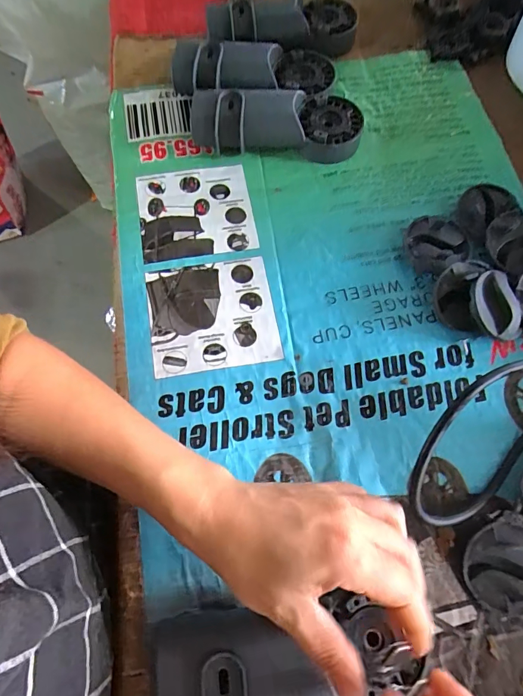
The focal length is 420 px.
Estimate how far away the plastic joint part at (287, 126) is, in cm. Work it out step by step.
Endpoints: (190, 115), (362, 132)
True size: about 16.8 cm
Size in the image = sqrt((362 - 190)^2 + (132 - 115)^2) = 173 px
Depth = focal length * true size / size in the image = 420 * 16.8 / 173 = 40.8 cm
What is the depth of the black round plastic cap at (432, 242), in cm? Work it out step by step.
Endpoints: (404, 246), (469, 246)
True size: about 5.8 cm
Size in the image = 469 - 404 = 65 px
Depth = focal length * true size / size in the image = 420 * 5.8 / 65 = 37.5 cm
